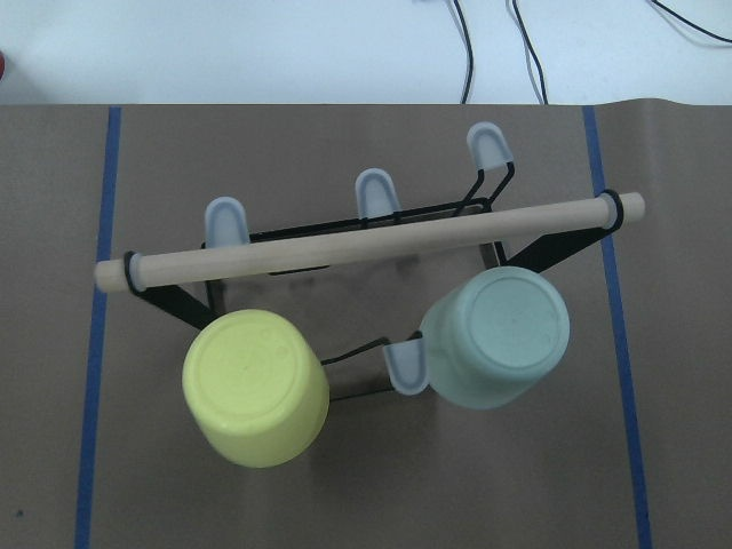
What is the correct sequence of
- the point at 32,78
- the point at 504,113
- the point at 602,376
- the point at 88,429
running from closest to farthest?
the point at 88,429
the point at 602,376
the point at 504,113
the point at 32,78

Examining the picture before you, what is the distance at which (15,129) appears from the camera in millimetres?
426

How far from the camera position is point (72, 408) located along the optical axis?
0.387m

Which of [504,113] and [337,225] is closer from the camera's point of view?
[337,225]

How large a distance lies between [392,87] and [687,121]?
0.283m

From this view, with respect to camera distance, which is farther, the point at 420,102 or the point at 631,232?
the point at 420,102

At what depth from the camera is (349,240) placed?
23.8 centimetres

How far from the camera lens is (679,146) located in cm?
46.0

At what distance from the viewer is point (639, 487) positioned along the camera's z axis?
1.314ft

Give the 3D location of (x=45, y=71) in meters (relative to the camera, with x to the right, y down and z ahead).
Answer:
(-0.332, -0.213, 0.547)

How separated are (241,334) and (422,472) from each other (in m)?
0.213

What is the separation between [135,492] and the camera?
0.378 metres

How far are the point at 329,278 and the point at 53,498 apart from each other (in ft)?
0.826

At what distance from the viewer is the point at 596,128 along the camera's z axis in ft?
1.508

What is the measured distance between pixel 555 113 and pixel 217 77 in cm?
34.2

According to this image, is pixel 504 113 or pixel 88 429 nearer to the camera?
pixel 88 429

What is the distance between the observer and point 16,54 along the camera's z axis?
0.549 m

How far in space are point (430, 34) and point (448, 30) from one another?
22mm

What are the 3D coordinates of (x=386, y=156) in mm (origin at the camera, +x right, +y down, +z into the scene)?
(17, -101, 442)

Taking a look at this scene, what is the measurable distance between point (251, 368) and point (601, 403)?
29.6 centimetres

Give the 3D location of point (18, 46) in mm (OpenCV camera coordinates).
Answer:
(-363, -241, 551)

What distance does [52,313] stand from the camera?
1.308 ft

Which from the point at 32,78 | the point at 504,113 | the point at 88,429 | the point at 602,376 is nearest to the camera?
the point at 88,429
